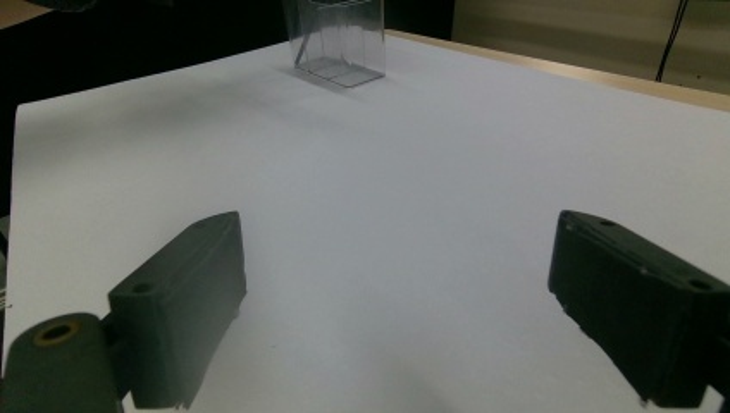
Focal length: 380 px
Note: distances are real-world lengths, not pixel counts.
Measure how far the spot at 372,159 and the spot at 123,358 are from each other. Just about 24.7 cm.
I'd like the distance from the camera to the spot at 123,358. The camera is 6.2 cm from the spot at 123,358.
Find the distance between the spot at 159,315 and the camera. The camera is 6.1 cm from the spot at 159,315.
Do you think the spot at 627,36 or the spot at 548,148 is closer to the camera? the spot at 548,148
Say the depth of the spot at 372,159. I'd estimate 29.6 cm.
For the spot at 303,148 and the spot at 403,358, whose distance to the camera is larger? The spot at 303,148, it's more distant.
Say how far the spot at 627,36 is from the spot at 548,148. About 130.6 cm.
